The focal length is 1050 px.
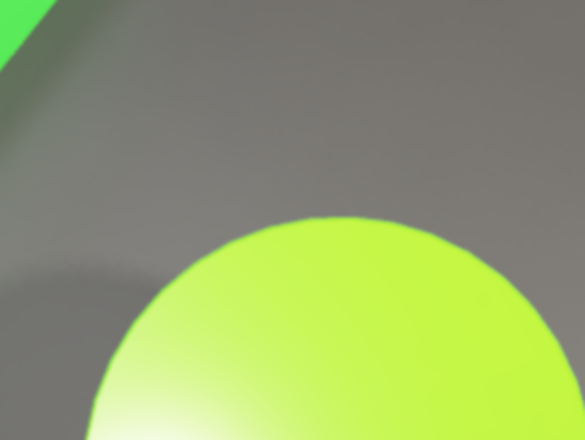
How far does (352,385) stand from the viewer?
4.45 inches

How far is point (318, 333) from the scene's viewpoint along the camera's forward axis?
0.12 meters

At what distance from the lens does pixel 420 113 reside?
0.18 meters

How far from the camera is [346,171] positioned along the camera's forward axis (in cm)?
18.0

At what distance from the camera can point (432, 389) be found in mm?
112
